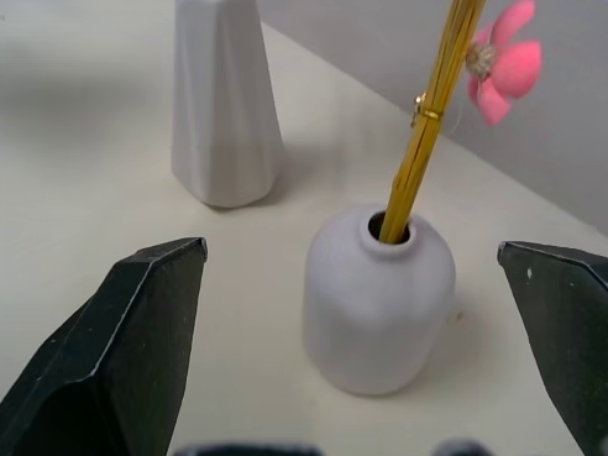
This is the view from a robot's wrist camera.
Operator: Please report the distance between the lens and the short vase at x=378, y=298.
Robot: roughly 205 mm
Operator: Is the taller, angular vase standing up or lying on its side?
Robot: Standing upright.
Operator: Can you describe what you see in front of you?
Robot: Two pale vases stand on a light-coloured surface next to a grey wall. The rounded one between my dark gripper fingers holds a bundle of yellow sticks, with a pink flower beside them. The other vase is taller and angular, and stands further back.
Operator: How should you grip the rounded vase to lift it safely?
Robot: Gently, by its sides, keeping it upright.
